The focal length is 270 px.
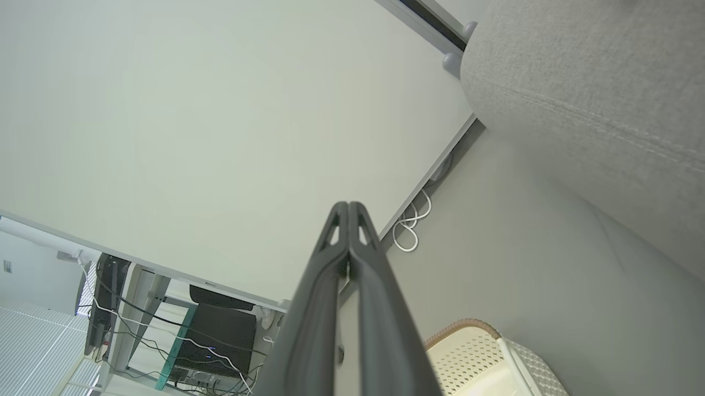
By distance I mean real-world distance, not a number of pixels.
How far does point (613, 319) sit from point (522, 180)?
319 millimetres

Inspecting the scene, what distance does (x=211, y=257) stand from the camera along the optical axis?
2.868 ft

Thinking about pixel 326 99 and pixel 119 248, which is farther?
pixel 119 248

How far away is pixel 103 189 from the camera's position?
2.356ft

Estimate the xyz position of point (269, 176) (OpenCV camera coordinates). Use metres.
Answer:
(-0.226, -0.056, 0.758)

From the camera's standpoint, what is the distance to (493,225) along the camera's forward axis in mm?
628

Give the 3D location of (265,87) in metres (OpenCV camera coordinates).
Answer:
(-0.202, -0.263, 0.644)

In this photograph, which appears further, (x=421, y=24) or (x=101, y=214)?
(x=101, y=214)

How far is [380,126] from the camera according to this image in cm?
72.4

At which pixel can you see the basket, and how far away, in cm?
(479, 352), 45.4 cm

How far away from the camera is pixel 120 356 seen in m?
1.361

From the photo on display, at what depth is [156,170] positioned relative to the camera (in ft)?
2.334

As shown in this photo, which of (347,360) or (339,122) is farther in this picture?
(347,360)

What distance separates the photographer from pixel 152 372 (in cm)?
172.7

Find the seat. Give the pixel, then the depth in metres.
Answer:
(595, 87), 0.185 metres

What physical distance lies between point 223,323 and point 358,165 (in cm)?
193.8

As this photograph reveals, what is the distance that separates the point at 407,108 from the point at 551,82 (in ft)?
1.653

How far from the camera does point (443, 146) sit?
776mm

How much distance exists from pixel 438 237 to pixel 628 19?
65.4 cm
